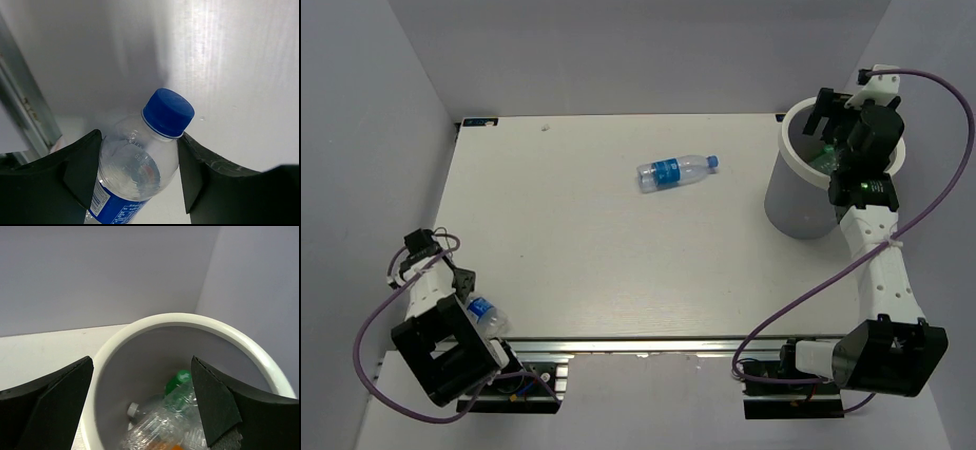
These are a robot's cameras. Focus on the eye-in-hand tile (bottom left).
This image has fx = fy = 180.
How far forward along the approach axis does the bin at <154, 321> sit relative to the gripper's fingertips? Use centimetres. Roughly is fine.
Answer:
12cm.
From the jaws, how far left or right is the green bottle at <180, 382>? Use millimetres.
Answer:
Right 62mm.
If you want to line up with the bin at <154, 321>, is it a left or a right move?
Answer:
Right.
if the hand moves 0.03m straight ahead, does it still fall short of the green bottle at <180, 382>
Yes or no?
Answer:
Yes.
